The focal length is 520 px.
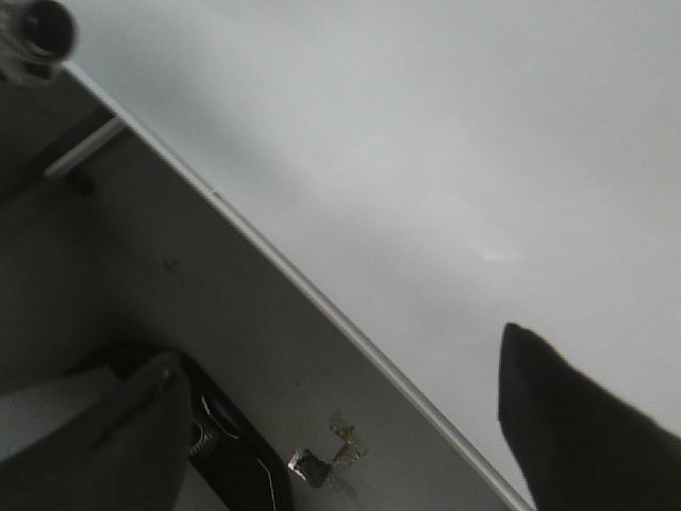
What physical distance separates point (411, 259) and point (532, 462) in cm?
28.1

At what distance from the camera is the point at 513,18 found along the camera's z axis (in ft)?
0.891

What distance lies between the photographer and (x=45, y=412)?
0.712m

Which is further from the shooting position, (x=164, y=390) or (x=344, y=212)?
(x=344, y=212)

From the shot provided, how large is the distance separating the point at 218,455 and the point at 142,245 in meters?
0.533

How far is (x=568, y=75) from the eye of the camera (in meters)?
0.266

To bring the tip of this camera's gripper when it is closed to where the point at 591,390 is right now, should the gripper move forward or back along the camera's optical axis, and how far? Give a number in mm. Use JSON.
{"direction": "back", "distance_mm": 27}

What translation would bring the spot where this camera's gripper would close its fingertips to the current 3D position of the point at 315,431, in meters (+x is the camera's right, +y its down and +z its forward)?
(-0.047, 0.352, 0.958)

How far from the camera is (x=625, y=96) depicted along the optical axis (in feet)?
0.837

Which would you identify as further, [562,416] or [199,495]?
[199,495]

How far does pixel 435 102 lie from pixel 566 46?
79mm

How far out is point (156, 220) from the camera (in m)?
1.242

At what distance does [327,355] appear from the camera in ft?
3.680

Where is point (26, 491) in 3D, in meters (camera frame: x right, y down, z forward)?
(-0.038, 0.030, 0.065)

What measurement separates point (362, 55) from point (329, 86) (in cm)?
3.6

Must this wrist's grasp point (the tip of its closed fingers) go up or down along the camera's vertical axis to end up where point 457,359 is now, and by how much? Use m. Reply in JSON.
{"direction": "down", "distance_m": 0.054}

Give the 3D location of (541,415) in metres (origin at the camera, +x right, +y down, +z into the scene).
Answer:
(0.037, 0.031, 0.095)

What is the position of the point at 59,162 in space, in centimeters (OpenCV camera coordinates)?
(-66.9, -19.5, 127.2)

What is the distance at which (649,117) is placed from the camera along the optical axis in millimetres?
252

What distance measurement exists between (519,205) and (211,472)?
2.583 ft

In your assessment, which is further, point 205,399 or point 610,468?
point 205,399

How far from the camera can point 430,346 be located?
0.401 m

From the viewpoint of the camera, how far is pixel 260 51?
0.388 m

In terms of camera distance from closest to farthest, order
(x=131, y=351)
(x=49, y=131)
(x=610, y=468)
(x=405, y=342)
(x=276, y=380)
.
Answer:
(x=610, y=468)
(x=405, y=342)
(x=131, y=351)
(x=276, y=380)
(x=49, y=131)

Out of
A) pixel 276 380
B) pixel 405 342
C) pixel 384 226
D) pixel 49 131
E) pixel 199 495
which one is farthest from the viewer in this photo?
pixel 49 131

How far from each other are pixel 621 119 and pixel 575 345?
139mm

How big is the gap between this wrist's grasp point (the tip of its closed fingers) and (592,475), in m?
0.052
